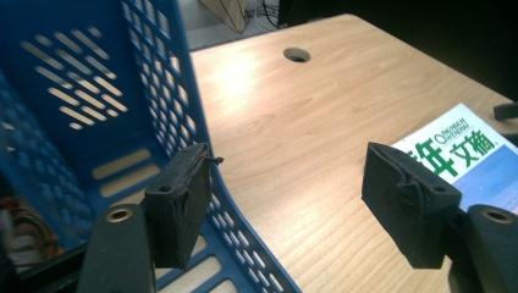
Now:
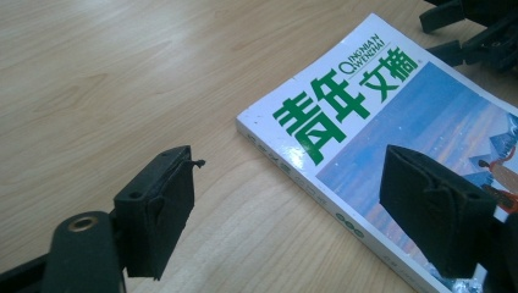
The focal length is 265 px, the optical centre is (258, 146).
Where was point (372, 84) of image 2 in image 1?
[459, 154]
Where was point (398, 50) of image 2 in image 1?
[480, 132]
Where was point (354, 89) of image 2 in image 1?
[446, 155]
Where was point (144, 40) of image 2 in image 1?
[294, 95]
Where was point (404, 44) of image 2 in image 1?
[485, 129]
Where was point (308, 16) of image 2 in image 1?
[405, 94]
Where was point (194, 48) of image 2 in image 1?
[328, 106]
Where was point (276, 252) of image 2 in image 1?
[394, 248]
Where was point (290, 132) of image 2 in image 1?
hidden
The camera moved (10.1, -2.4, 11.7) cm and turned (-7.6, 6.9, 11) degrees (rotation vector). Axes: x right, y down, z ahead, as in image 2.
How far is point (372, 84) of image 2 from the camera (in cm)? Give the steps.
In image 1: (459, 154)
Lens distortion: small
With the camera's turn undone = (459, 154) rotated by (7.6, -6.9, -11) degrees = (410, 86)
Parallax in x = 410 - 372 = 38 px
Pixels from centre = 410 - 258 = 152 px
Depth = (focal length * move right - pixels from centre * move ahead) / parallax = (265 * 10.1 - 152 * 11.7) / 38 = (2676.5 - 1778.4) / 38 = 898.1 / 38 = 23.6 cm
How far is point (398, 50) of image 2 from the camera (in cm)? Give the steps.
In image 1: (480, 132)
Lens distortion: small
With the camera's turn undone = (480, 132) rotated by (7.6, -6.9, -11) degrees = (426, 62)
Parallax in x = 426 - 398 = 28 px
Pixels from centre = 426 - 258 = 168 px
Depth = (focal length * move right - pixels from centre * move ahead) / parallax = (265 * 10.1 - 168 * 11.7) / 28 = (2676.5 - 1965.6) / 28 = 710.9 / 28 = 25.4 cm
